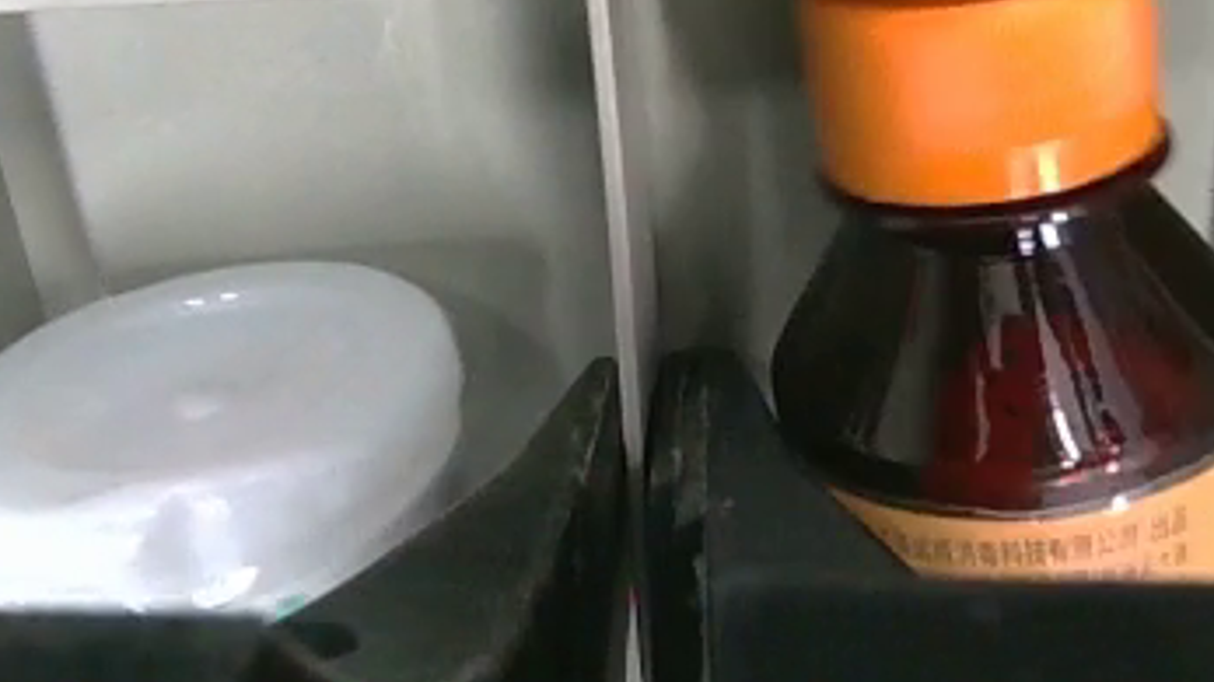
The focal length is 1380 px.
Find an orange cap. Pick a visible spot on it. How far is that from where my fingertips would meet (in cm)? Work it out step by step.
Where the fingertips would meet: pixel (651, 371), depth ≈ 14.9 cm
Orange cap: pixel (970, 82), depth ≈ 10.5 cm
Ahead = object depth − fingertip depth = 10.5 − 14.9 = -4.4 cm
Right of the fingertips ≈ 2.7 cm
Down from the fingertips ≈ -2.7 cm
Distance = √(ahead² + right² + down²) = √((-4.4)² + 2.7² + (-2.7)²) = 5.8 cm
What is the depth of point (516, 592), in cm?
7.9
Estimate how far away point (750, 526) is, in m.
0.091
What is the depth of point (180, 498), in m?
0.114
